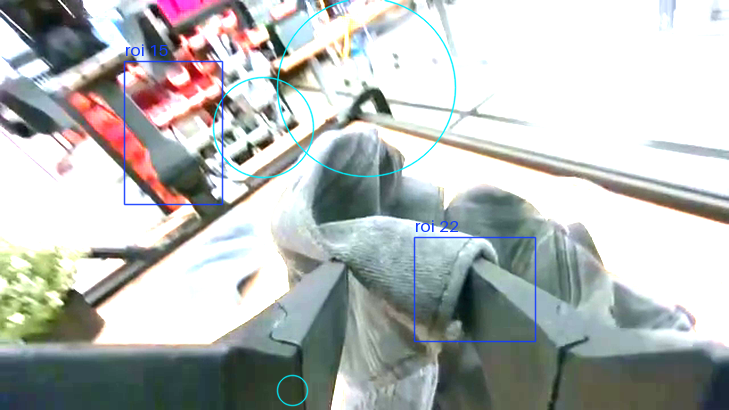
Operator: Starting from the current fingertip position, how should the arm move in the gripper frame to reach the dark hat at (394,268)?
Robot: left: 3 millimetres; up: 6 millimetres; back: 10 millimetres
